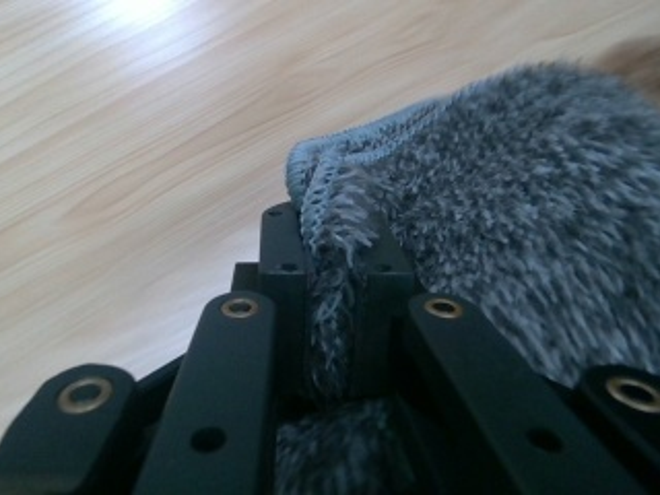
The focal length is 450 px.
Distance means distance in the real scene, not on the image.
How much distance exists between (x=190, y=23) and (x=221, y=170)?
0.330 ft

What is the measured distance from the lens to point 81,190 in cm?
20.6

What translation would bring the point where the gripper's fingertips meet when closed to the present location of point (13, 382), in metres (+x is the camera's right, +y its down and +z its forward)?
(-0.125, 0.060, 0.065)

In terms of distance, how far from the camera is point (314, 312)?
93mm

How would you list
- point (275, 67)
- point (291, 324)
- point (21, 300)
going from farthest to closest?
point (275, 67)
point (21, 300)
point (291, 324)

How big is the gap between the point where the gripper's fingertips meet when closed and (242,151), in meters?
0.128

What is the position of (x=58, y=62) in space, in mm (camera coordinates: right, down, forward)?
(-150, -102, 234)

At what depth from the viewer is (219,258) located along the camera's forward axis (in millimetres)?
199

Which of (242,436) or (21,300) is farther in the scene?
(21,300)

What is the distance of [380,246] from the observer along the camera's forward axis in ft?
0.314

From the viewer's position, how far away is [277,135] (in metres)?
0.226

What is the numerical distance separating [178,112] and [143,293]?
0.322ft

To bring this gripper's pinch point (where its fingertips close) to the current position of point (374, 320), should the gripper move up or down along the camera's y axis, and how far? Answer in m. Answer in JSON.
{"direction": "down", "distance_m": 0.019}

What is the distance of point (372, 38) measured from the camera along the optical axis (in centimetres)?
25.5

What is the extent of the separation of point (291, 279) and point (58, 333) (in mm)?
148

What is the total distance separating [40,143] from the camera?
21.4cm

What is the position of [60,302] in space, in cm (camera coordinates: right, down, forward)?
(-11.8, 2.4, 18.6)

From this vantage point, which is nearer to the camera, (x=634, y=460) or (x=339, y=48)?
(x=634, y=460)

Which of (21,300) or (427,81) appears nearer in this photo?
(21,300)

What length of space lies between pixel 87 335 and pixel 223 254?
6.7 cm

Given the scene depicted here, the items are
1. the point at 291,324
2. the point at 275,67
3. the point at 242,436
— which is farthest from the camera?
the point at 275,67

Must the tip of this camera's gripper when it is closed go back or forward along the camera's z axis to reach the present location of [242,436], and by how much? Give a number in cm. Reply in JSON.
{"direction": "back", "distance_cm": 5.7}

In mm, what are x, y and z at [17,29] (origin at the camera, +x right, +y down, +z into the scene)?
(-180, -126, 241)

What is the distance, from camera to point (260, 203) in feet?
0.693

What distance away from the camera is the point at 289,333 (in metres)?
0.087

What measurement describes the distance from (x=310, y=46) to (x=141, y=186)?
0.122 meters

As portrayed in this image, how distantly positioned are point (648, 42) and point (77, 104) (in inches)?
12.43
